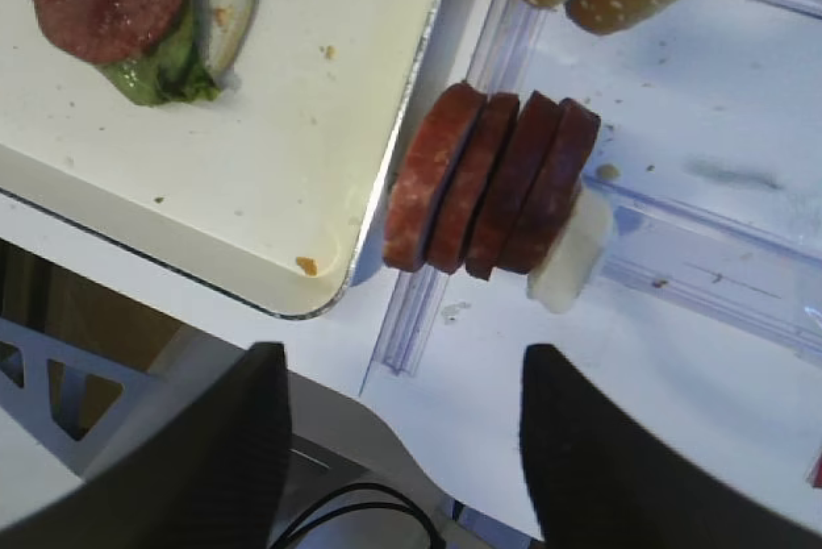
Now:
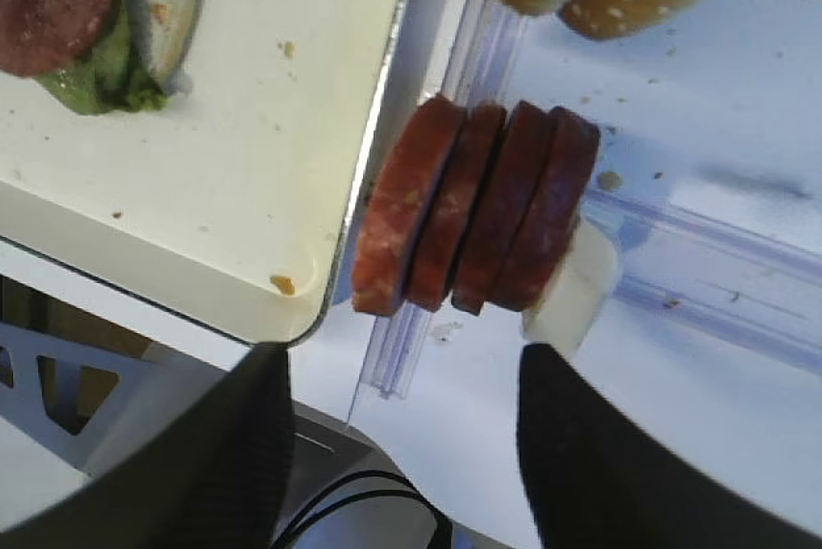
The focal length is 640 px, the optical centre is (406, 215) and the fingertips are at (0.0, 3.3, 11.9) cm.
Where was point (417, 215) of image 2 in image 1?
[443, 174]
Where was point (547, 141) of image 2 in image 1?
[556, 119]
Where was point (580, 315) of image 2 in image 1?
[579, 269]
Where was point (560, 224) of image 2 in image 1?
[565, 190]
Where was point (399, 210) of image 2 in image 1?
[429, 167]
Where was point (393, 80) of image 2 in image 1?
[421, 80]
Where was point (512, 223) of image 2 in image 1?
[523, 186]
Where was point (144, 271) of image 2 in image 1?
[181, 253]
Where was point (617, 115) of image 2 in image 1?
[615, 114]
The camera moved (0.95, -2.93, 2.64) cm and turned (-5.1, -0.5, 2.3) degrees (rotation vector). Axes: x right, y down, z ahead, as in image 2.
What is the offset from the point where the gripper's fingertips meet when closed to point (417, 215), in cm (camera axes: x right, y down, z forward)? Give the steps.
Match in image 1: (443, 174)
Lens distortion: small
Corrected for the turn = (443, 174) rotated by (5.1, 0.5, -2.3) degrees = (446, 115)
Parallax in y = 115 - 215 = -100 px
Pixels from centre = 115 - 215 = -100 px
Depth = (focal length * move down - pixels from centre * move ahead) / parallax = (640 * (-2.93) - (-100) * 2.64) / (-100) = (-1875.2 - (-264)) / (-100) = -1611.2 / (-100) = 16.1 cm
Right of the camera = (x - centre x) * depth / focal length = (417 - 406) * 16.1 / 640 = 0.3 cm
Down from the camera = (y - centre y) * depth / focal length = (215 - 215) * 16.1 / 640 = 0.0 cm
Offset = (right, down, depth) - fingertips = (0.3, 0.0, 16.1) - (0.0, 3.3, 11.9) = (0.3, -3.3, 4.2) cm
Would the fingertips close on that exact spot? no
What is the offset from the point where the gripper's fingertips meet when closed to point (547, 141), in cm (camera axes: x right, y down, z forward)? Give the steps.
Match in image 1: (556, 119)
Lens distortion: small
Corrected for the turn = (556, 119) rotated by (5.1, 0.5, -2.3) degrees = (559, 53)
Parallax in y = 53 - 141 = -88 px
Pixels from centre = 53 - 215 = -162 px
Depth = (focal length * move down - pixels from centre * move ahead) / parallax = (640 * (-2.93) - (-162) * 2.64) / (-88) = (-1875.2 - (-427.68)) / (-88) = -1447.52 / (-88) = 16.4 cm
Right of the camera = (x - centre x) * depth / focal length = (547 - 406) * 16.4 / 640 = 3.6 cm
Down from the camera = (y - centre y) * depth / focal length = (141 - 215) * 16.4 / 640 = -1.9 cm
Offset = (right, down, depth) - fingertips = (3.6, -1.9, 16.4) - (0.0, 3.3, 11.9) = (3.6, -5.2, 4.5) cm
Would the fingertips close on that exact spot? no
